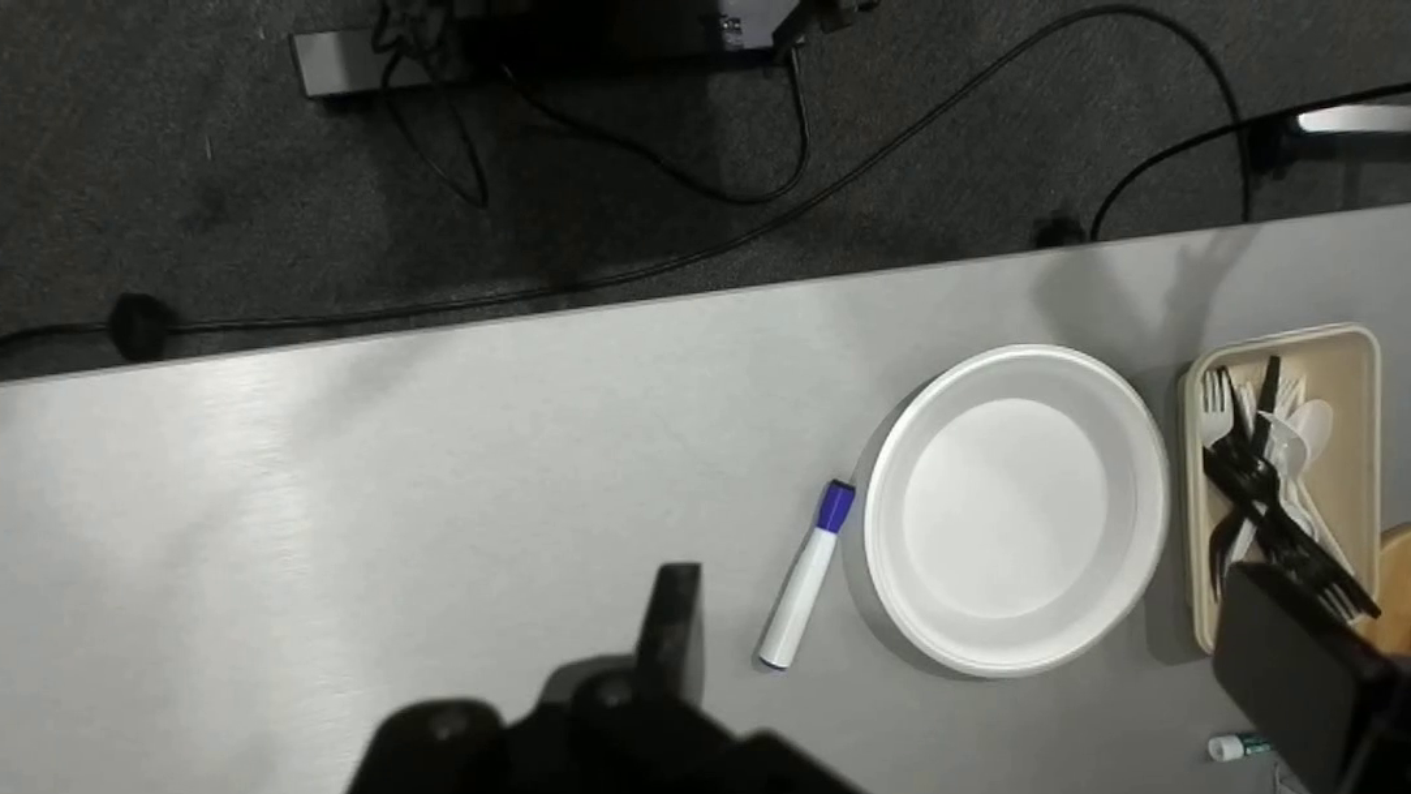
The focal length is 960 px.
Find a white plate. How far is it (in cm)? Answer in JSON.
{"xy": [1015, 507], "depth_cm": 66.3}
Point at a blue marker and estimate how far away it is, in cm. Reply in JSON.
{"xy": [807, 574], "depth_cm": 62.7}
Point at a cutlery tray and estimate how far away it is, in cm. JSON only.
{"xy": [1347, 425], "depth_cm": 68.2}
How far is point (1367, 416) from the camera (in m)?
0.67
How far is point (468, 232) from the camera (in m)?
1.23
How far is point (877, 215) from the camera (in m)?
1.36
